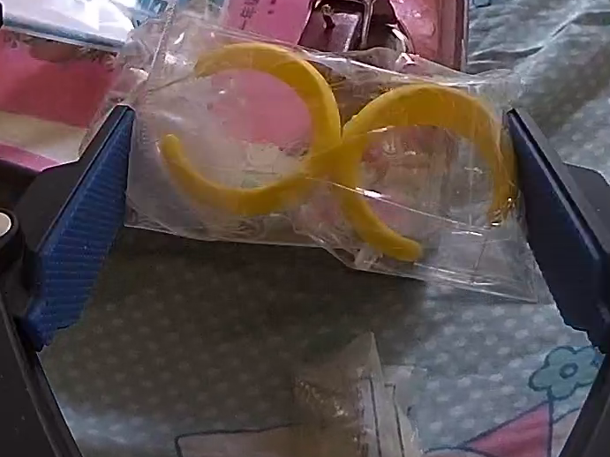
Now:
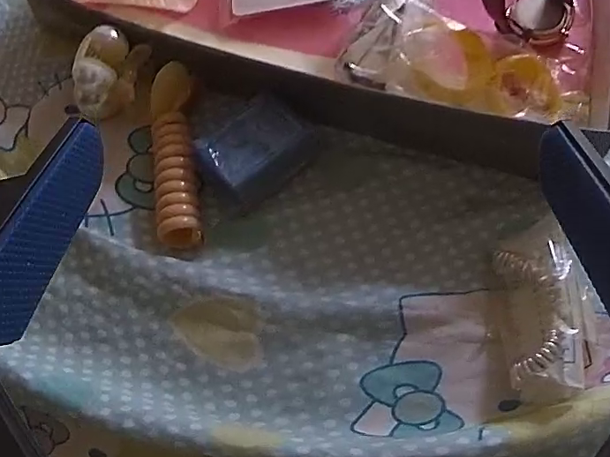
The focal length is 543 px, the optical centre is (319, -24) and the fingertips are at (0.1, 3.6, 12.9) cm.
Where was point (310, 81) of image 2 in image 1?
[59, 169]
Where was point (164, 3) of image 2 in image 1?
out of view
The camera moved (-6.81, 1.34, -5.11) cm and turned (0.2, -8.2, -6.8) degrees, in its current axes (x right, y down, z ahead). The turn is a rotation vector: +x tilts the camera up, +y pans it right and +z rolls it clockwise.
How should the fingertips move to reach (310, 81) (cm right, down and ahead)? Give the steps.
Same point in image 1: (59, 169)
Lens distortion: too large to triangulate
Estimated depth ≈ 20.5 cm
Right of the camera = (x - centre x) * depth / focal length = (310 - 319) * 20.5 / 543 = -0.3 cm
Down from the camera = (y - centre y) * depth / focal length = (81 - (-24)) * 20.5 / 543 = 4.0 cm
Offset = (right, down, depth) - fingertips = (-0.3, 4.0, 20.5) - (0.1, 3.6, 12.9) = (-0.4, 0.4, 7.6) cm
Between the fingers? no
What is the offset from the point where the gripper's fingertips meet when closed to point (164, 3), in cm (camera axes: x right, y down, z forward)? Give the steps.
Same point in image 1: out of view, so can't triangulate
Estimated depth ≈ 27.8 cm
Right of the camera ≈ -8.2 cm
Down from the camera ≈ 1.4 cm
Offset = (right, down, depth) - fingertips = (-8.2, 1.4, 27.8) - (0.1, 3.6, 12.9) = (-8.3, -2.2, 14.9) cm
Between the fingers? no
